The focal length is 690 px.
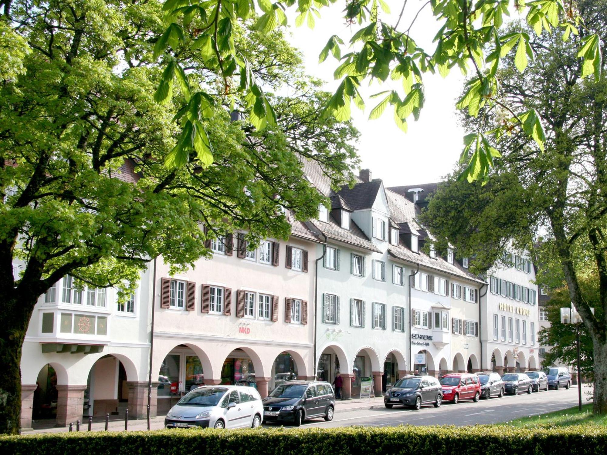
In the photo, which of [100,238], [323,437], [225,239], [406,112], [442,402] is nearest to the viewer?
[406,112]

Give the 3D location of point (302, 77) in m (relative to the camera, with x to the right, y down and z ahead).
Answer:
(-0.04, -4.15, 19.17)

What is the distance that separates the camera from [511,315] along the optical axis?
6762 centimetres

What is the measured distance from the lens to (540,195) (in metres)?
22.9

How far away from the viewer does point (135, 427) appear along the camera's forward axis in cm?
2428

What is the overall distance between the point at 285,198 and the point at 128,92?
15.5ft

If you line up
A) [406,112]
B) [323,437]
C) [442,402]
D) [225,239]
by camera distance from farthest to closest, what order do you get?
[442,402]
[225,239]
[323,437]
[406,112]

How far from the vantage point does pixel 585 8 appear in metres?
24.2

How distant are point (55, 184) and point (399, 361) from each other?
117 feet

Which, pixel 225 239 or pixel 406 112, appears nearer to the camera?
pixel 406 112

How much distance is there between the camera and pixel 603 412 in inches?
918

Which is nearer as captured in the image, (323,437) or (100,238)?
(323,437)

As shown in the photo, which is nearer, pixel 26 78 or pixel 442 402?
pixel 26 78

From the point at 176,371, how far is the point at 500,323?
40.7 m

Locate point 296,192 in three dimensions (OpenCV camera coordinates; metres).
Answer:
(-0.17, -0.87, 17.31)

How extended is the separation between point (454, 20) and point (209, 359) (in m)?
26.0

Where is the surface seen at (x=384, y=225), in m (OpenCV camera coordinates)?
(5.44, -0.15, 46.72)

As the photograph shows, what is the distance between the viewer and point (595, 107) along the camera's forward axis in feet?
75.4

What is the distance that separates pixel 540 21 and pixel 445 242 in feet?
68.0

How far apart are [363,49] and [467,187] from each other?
20.2 m

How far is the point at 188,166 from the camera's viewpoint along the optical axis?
51.8 ft

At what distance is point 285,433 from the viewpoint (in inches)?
415

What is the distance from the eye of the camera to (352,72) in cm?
648
